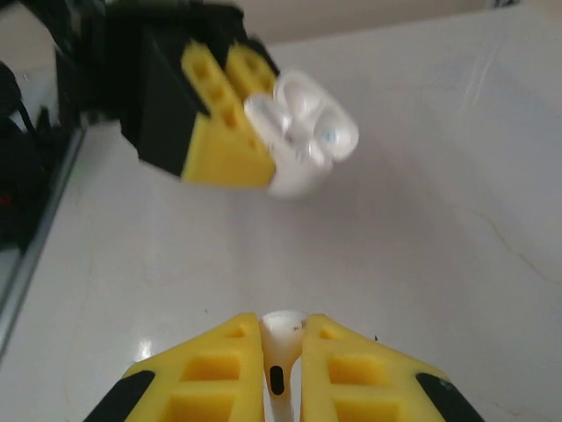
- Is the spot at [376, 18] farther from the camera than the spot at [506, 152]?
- yes
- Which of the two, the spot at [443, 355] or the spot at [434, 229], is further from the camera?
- the spot at [434, 229]
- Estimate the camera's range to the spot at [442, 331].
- 242 mm
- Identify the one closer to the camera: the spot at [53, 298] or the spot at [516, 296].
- the spot at [516, 296]
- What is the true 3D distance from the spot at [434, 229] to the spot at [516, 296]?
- 77 mm
